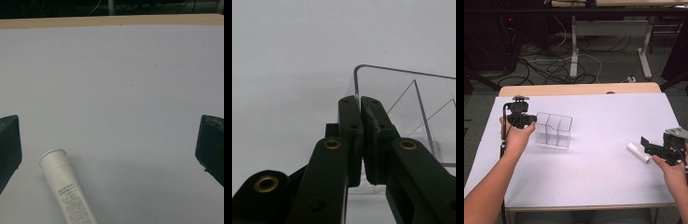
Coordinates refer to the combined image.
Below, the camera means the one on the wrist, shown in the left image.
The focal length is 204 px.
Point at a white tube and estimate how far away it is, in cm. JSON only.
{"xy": [66, 186], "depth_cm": 15.7}
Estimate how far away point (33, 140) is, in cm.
22.2
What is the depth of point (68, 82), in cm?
28.0
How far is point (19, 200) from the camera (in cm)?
17.9
